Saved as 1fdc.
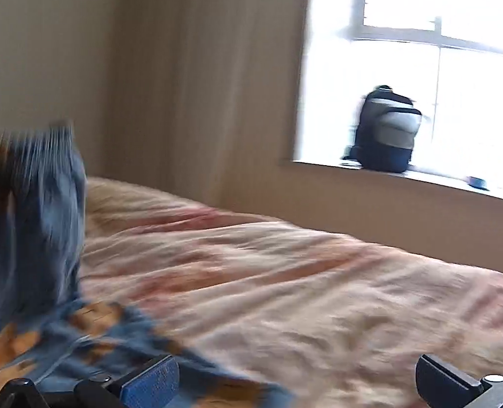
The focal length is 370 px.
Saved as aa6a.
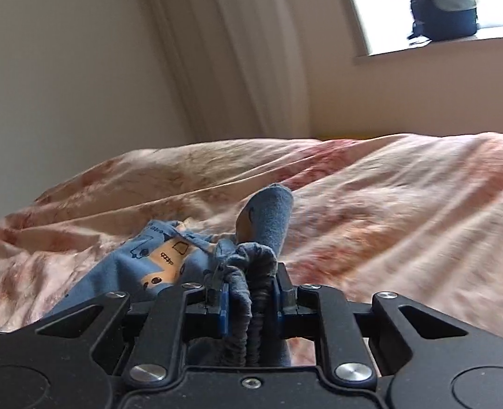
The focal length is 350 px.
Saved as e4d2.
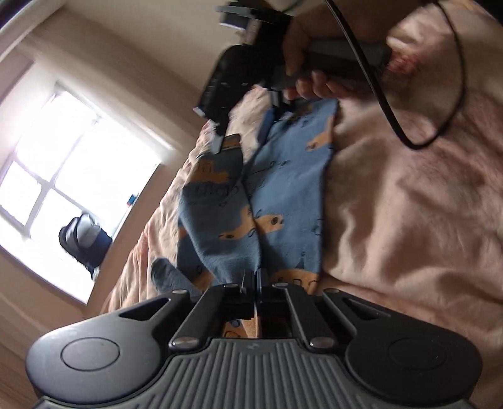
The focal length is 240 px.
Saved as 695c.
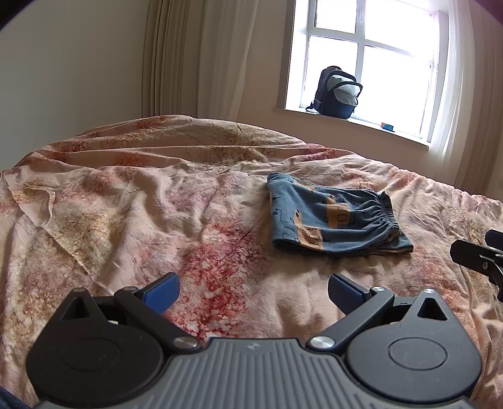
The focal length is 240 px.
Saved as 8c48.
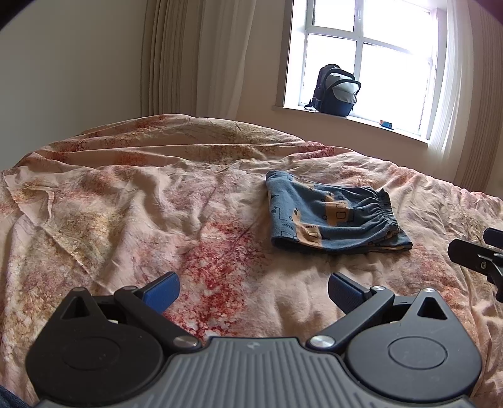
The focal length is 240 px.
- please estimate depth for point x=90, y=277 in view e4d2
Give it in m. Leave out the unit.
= 1.52
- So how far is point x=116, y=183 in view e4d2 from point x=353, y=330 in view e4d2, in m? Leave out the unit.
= 2.42
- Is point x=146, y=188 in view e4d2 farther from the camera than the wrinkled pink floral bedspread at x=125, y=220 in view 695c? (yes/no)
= Yes
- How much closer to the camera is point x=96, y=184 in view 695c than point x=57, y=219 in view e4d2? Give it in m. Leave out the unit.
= 1.30
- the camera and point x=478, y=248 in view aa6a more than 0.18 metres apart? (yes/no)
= Yes
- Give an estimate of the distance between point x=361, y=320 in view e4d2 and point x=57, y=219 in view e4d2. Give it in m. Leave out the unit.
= 2.56
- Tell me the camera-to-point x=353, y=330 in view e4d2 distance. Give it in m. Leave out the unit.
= 0.06
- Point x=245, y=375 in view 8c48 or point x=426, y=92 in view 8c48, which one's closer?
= point x=245, y=375 in view 8c48
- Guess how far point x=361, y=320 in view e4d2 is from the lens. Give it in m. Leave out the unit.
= 0.07
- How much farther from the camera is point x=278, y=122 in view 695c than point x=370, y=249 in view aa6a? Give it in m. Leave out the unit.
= 1.44
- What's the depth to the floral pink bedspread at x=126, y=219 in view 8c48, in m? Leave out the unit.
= 0.29
